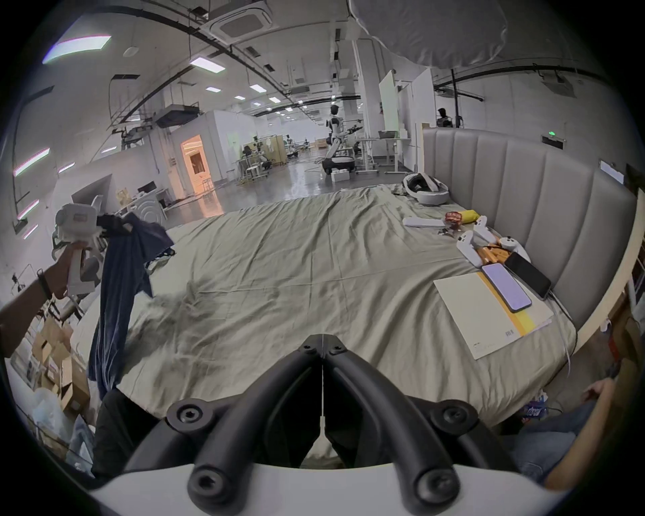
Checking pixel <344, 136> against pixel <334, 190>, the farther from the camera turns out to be pixel <344, 136>.
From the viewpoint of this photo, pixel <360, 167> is 4.0 m away.
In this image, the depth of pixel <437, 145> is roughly 0.7 m.
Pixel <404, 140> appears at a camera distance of 3.2 m.
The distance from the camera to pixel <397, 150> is 3.8 m.
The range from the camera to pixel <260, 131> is 6.0 m.
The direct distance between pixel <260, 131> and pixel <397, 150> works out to 5.2 m.
